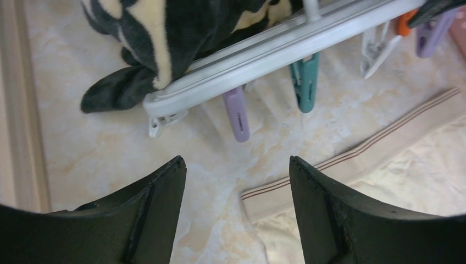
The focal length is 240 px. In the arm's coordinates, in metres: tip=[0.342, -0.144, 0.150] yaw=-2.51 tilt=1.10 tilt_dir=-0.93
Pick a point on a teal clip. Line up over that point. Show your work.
Teal clip: at (305, 69)
Where the gripper would land: (239, 174)
Gap right in the image ≈ 0.056 m
Gap up in the image ≈ 0.079 m
Image right, in the arm's axes = (cos(yaw), sin(yaw)) = (cos(-2.51), sin(-2.51)) = (-0.807, -0.590)
Image up, in the arm's axes = (-sin(yaw), cos(yaw)) = (0.590, -0.807)
Move = gap right × image right + gap up × image up = 0.056 × (-0.807, -0.590) + 0.079 × (0.590, -0.807) = (0.001, -0.097) m
New position = tip + move = (0.342, -0.144) + (0.001, -0.097) = (0.343, -0.241) m
Length of the move = √(0.001² + (-0.097)²) = 0.097 m
Already lined up (within 0.02 m)? 0.097 ≥ 0.02, so no
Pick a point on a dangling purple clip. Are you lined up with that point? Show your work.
Dangling purple clip: at (431, 31)
Where the gripper would land: (239, 174)
Gap right in the image ≈ 0.174 m
Gap up in the image ≈ 0.121 m
Image right, in the arm's axes = (cos(yaw), sin(yaw)) = (cos(-2.51), sin(-2.51)) = (-0.807, -0.590)
Image up, in the arm's axes = (-sin(yaw), cos(yaw)) = (0.590, -0.807)
Move = gap right × image right + gap up × image up = 0.174 × (-0.807, -0.590) + 0.121 × (0.590, -0.807) = (-0.069, -0.200) m
New position = tip + move = (0.342, -0.144) + (-0.069, -0.200) = (0.273, -0.344) m
Length of the move = √((-0.069)² + (-0.200)²) = 0.212 m
Lined up (within 0.02 m)? 0.212 ≥ 0.02, so no
